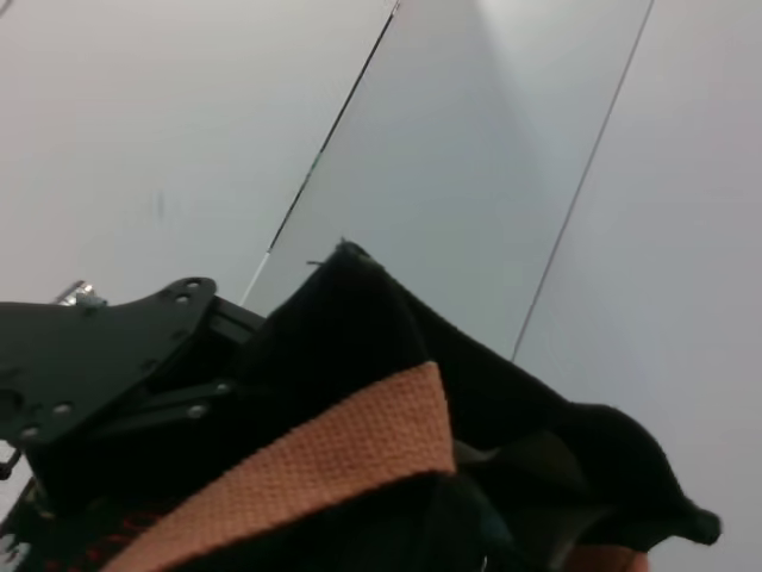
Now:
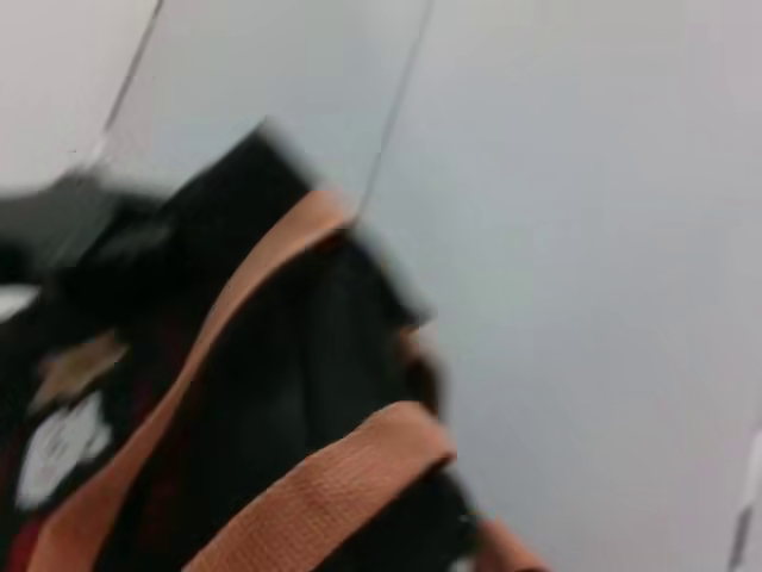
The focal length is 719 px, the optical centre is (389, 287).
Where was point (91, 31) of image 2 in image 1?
[268, 159]
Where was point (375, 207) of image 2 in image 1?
[534, 343]
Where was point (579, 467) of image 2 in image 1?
out of view
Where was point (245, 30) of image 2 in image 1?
[412, 161]
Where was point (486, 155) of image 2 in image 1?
[665, 295]
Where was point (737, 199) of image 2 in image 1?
out of view
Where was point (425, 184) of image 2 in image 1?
[592, 322]
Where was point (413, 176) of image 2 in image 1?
[579, 313]
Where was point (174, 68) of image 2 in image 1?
[340, 195]
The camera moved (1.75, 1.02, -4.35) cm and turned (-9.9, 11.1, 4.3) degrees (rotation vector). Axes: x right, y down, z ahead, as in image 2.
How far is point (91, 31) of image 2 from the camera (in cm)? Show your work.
In image 1: (268, 159)
Lens distortion: small
With the camera's turn undone = (268, 159) rotated by (9.9, -11.1, -4.3) degrees = (92, 30)
Disparity in x = 92 - 91 = 1 px, too small to triangulate
Estimated depth ~ 94.6 cm
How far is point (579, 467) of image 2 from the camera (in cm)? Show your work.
In image 1: out of view, so can't triangulate
Estimated depth ~ 60.7 cm
